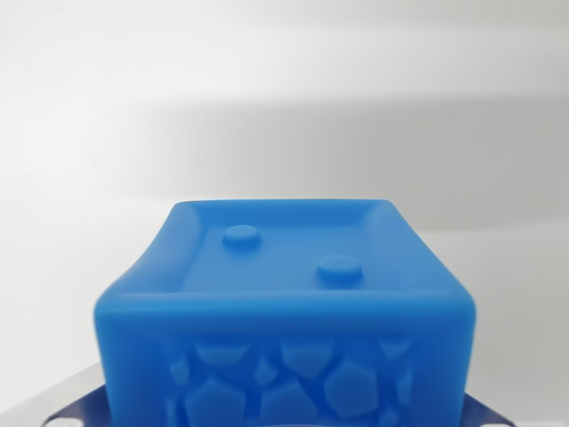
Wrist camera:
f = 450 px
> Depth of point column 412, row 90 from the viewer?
19.9 cm
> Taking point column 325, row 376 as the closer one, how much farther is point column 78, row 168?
14.1 cm
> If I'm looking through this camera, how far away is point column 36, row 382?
24.6 cm
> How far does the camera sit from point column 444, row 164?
20.9 cm
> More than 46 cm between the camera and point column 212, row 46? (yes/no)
No
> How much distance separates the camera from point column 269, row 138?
20.6 cm
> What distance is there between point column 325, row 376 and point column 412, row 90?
15.9 cm
